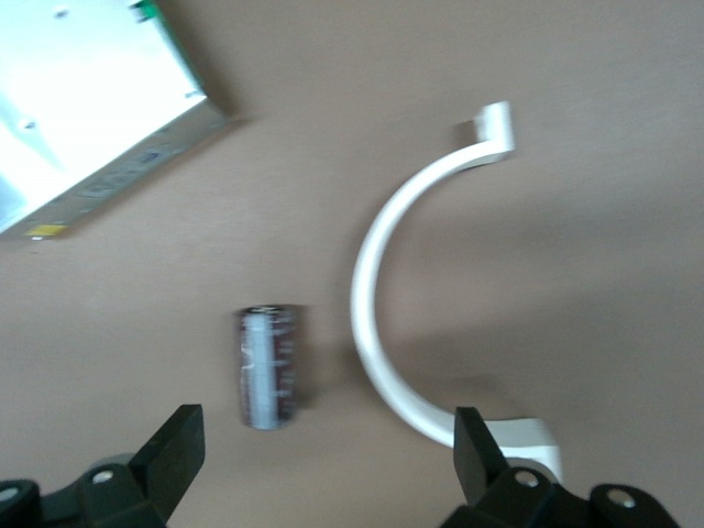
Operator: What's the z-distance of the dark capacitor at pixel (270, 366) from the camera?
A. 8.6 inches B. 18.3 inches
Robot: A.
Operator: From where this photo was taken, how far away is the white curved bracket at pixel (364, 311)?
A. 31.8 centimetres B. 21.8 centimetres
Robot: B.
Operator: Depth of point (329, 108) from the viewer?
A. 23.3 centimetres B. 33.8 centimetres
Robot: A.
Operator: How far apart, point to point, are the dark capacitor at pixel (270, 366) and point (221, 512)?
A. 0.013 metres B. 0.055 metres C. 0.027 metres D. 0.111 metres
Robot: D.
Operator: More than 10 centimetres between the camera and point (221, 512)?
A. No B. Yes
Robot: B.
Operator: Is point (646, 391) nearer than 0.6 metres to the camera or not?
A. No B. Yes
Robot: B.
